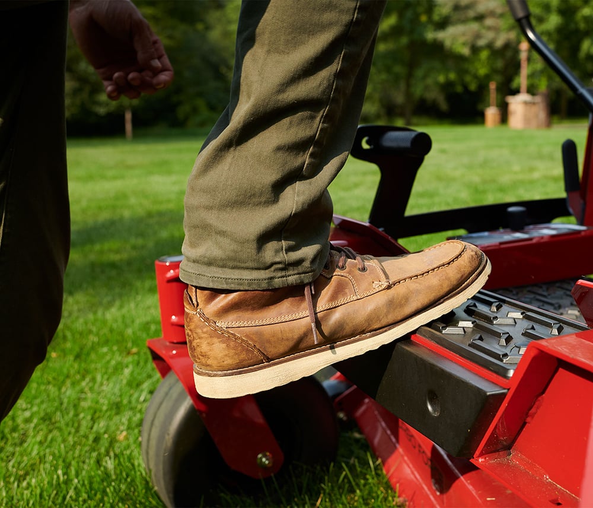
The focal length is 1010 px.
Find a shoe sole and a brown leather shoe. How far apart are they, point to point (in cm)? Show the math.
Shoe sole: at (328, 351), depth ≈ 96.3 cm
Brown leather shoe: at (322, 316), depth ≈ 95.0 cm
Difference across the image ≈ 3.5 cm
Depth difference = 96.3 − 95.0 = 1.3 cm
Straight-line distance = √(difference across the image² + depth difference²) = √(3.5² + 1.3²) = 3.7 cm
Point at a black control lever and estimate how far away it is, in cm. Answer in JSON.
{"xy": [572, 180], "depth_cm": 165.1}
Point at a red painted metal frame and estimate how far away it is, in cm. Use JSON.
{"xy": [214, 413], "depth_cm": 114.1}
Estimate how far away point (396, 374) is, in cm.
97.2
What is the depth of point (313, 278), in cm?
93.9
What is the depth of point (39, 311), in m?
1.014
